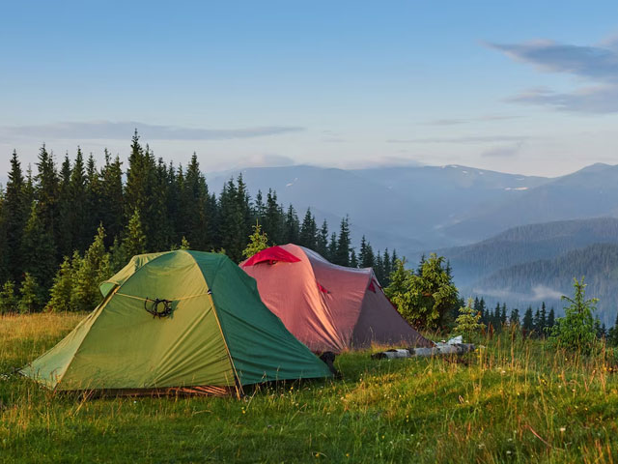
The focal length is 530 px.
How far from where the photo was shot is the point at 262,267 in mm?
17489

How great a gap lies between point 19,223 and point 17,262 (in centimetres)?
617

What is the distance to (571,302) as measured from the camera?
15.1 meters

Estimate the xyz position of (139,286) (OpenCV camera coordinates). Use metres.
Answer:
(-3.40, 1.10, 10.73)

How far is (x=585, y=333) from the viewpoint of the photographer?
51.7 feet

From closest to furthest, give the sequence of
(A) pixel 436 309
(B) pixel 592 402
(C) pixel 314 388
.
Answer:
(B) pixel 592 402 → (C) pixel 314 388 → (A) pixel 436 309

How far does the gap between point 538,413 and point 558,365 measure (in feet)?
22.1

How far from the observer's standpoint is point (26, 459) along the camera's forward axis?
6.03 m

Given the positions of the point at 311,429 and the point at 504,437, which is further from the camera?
the point at 311,429

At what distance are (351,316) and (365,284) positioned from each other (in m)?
1.15

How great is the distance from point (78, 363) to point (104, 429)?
10.5 ft

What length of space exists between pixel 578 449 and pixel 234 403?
5.39m

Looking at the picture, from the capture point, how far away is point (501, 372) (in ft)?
29.6

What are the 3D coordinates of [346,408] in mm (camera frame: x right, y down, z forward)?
(584, 2769, 8352)

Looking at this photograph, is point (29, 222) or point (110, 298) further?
point (29, 222)

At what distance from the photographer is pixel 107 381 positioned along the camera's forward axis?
31.5 feet

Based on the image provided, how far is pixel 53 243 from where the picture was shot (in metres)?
75.5

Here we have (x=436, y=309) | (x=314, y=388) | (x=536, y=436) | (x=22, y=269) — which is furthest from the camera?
(x=22, y=269)

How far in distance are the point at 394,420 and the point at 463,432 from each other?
137 centimetres

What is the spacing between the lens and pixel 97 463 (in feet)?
19.9

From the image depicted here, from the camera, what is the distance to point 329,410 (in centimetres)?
836

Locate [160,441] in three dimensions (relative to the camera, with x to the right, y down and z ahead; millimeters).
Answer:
(-1887, 2664, 6805)

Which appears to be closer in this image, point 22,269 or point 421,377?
point 421,377
